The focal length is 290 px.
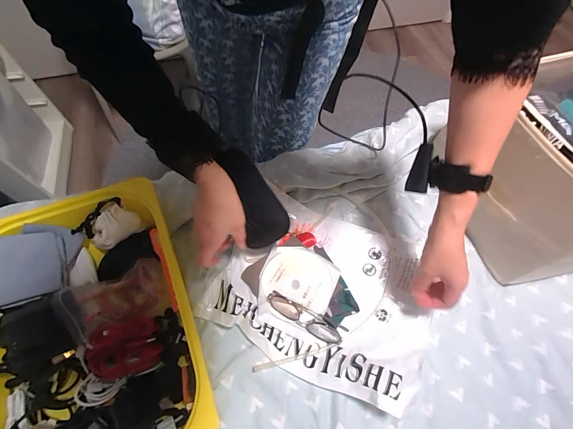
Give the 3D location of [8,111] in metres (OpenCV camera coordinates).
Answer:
(-1.048, -0.388, 1.120)

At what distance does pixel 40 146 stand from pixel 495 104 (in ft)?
5.196

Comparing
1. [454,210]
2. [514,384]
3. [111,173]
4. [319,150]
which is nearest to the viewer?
[454,210]

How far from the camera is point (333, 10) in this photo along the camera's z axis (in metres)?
0.465

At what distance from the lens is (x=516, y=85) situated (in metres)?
0.291

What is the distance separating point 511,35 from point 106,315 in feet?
2.012

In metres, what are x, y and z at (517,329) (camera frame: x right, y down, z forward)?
(0.387, 0.192, 0.487)

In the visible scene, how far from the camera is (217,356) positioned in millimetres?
464

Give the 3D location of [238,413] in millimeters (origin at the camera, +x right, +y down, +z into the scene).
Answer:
(-69, 287, 432)

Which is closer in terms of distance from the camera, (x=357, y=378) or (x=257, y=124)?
(x=357, y=378)

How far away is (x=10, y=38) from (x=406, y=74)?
6.607ft

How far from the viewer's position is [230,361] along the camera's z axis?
46.1cm

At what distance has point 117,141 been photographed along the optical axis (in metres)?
1.470

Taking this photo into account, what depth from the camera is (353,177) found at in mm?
609

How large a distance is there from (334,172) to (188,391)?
448mm

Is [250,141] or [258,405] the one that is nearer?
[258,405]

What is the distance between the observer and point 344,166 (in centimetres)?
61.7

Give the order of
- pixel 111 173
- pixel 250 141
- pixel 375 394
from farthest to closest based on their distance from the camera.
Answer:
pixel 111 173 → pixel 250 141 → pixel 375 394

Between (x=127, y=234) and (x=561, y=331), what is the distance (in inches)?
29.73

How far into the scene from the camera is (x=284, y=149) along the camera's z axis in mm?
670

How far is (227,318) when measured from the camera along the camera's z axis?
46.4cm

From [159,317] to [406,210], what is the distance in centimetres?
49.8

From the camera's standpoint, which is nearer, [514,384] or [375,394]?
[375,394]
